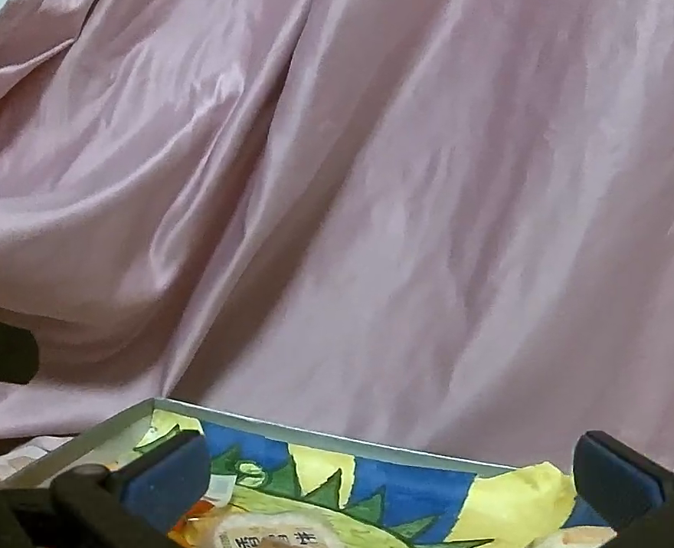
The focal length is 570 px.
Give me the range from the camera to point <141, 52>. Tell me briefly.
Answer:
0.490 meters.
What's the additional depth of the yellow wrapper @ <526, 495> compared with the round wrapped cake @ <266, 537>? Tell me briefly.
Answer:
0.124 meters more distance.
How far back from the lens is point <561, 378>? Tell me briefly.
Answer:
About 0.498 meters.
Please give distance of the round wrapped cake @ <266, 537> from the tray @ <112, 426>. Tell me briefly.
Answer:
Close to 0.162 meters.
